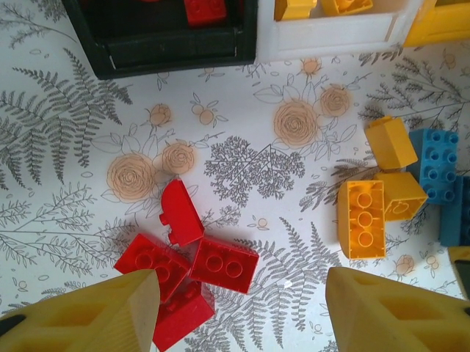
**Tell me the sideways offset of the blue lego located at x=433, y=170 relative to the end effector. Give it in meters.**
0.161 m to the right

**How much left-right adjustment before the fingers are lined up with the orange lego located at x=361, y=219, in meters?**
0.101 m to the right

**How far ahead along the tool axis is the blue lego located at x=433, y=170 from the TCP, in meters?**
0.146 m

**What's the remaining forward stroke to the orange lego located at x=361, y=219, in meters?**
0.129 m

